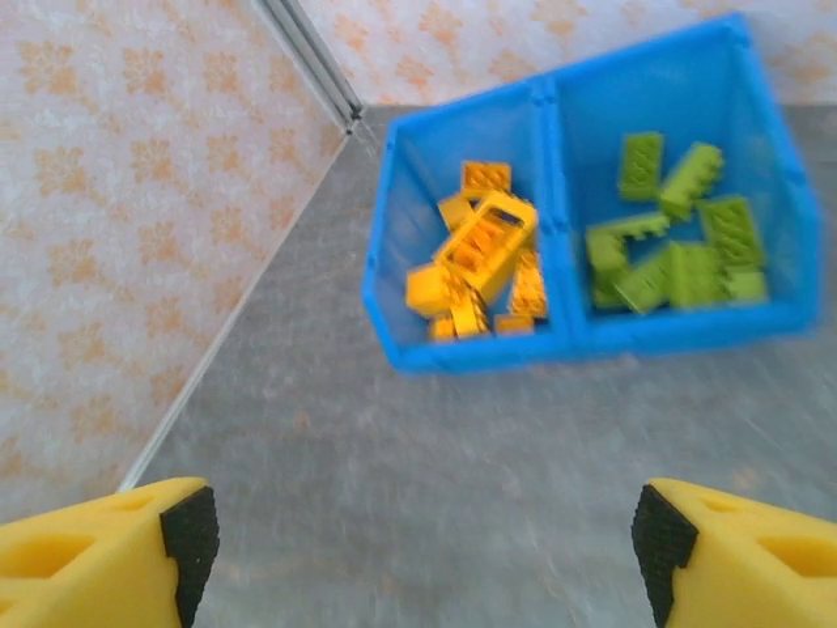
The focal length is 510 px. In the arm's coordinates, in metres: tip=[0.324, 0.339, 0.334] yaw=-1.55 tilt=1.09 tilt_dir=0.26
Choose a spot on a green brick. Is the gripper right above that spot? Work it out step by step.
Green brick: at (727, 221)
Spot straight below the gripper: (625, 603)
Offset right in the image ≈ 0.136 m
Offset up in the image ≈ 0.259 m
Image right, in the arm's axes = (cos(yaw), sin(yaw)) = (cos(-1.55), sin(-1.55)) = (0.021, -1.000)
Image up, in the arm's axes = (-sin(yaw), cos(yaw)) = (1.000, 0.021)
Move = offset right · image right + offset up · image up = 0.136 · (0.021, -1.000) + 0.259 · (1.000, 0.021) = (0.262, -0.131) m
Goal = tip + move = (0.324, 0.339) + (0.262, -0.131) = (0.586, 0.208) m
Length of the move = √(0.262² + (-0.131)²) = 0.293 m
Lined up (within 0.02 m)? 0.293 ≥ 0.02, so no
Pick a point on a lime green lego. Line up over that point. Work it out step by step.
Lime green lego: at (641, 169)
Spot straight below the gripper: (625, 603)
Offset right in the image ≈ 0.089 m
Offset up in the image ≈ 0.337 m
Image right, in the arm's axes = (cos(yaw), sin(yaw)) = (cos(-1.55), sin(-1.55)) = (0.021, -1.000)
Image up, in the arm's axes = (-sin(yaw), cos(yaw)) = (1.000, 0.021)
Move = offset right · image right + offset up · image up = 0.089 · (0.021, -1.000) + 0.337 · (1.000, 0.021) = (0.339, -0.082) m
Goal = tip + move = (0.324, 0.339) + (0.339, -0.082) = (0.663, 0.257) m
Length of the move = √(0.339² + (-0.082)²) = 0.349 m
Lined up to begin with (within 0.02 m)? 0.349 ≥ 0.02, so no
